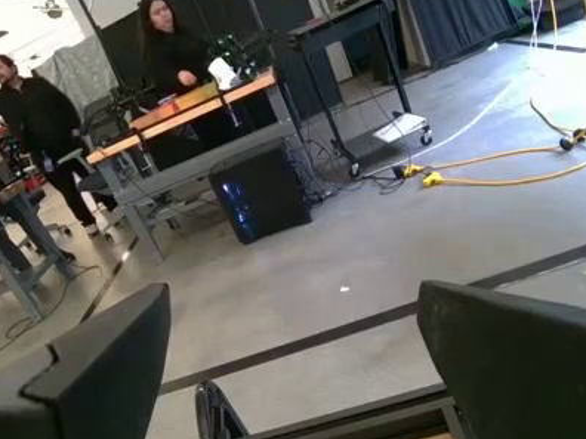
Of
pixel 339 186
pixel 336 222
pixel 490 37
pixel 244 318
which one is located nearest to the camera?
pixel 244 318

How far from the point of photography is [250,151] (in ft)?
9.292

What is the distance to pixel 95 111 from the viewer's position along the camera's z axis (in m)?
3.499

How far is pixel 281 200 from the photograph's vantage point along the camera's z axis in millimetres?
2835

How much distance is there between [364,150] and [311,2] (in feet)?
3.640

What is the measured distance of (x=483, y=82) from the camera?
12.882ft

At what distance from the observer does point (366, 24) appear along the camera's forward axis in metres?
2.958

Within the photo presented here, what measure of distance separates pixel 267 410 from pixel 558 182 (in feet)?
5.269

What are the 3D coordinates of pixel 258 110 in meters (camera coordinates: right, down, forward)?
(-0.221, -0.676, 2.971)

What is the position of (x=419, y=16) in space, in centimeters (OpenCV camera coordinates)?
(114.9, -185.7, 450.3)

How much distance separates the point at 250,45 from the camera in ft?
9.790

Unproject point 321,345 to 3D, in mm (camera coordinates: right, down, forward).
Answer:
(105, 476, 1830)

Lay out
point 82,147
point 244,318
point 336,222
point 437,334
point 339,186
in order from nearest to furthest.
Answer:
point 437,334 < point 244,318 < point 336,222 < point 339,186 < point 82,147

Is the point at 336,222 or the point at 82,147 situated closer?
the point at 336,222

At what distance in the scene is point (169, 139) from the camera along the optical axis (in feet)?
10.291

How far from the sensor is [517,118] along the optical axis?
9.816ft

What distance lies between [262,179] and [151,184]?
32.03 inches

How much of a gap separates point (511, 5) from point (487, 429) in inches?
208.60

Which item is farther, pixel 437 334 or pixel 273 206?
pixel 273 206

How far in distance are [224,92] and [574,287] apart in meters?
2.020

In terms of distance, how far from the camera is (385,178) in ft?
9.880

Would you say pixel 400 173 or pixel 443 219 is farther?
pixel 400 173

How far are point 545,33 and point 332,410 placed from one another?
4.229m
